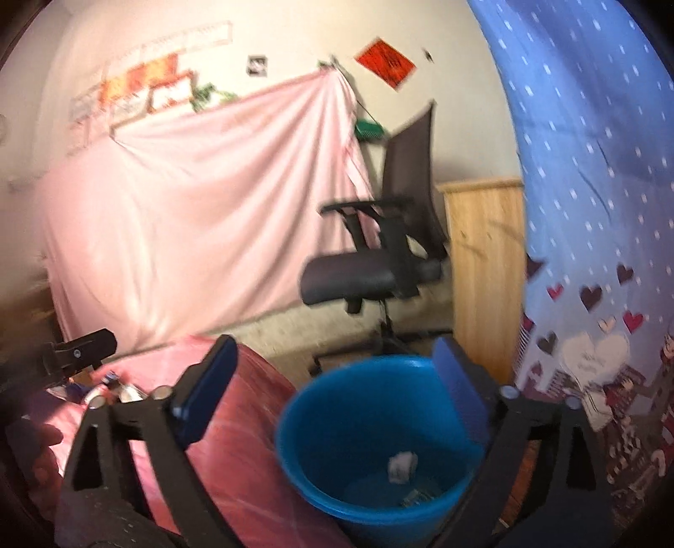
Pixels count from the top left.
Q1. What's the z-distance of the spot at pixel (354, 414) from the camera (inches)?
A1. 14.0 inches

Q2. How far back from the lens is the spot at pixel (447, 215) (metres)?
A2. 0.652 metres

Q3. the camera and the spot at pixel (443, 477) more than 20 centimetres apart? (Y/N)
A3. Y

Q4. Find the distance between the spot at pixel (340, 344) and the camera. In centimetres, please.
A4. 132.0 centimetres

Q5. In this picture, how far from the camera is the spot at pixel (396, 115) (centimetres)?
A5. 127.2 centimetres

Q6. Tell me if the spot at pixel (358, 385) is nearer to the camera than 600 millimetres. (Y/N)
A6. Y

